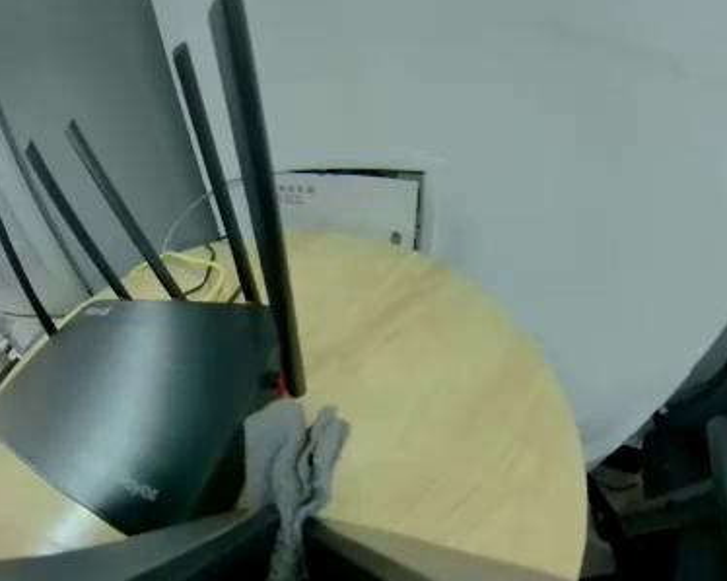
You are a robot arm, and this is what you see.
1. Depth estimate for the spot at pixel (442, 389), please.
209 millimetres
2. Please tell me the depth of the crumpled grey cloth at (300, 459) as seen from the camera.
100 millimetres
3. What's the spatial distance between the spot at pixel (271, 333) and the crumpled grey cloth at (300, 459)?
105 millimetres
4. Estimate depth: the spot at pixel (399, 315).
282 millimetres
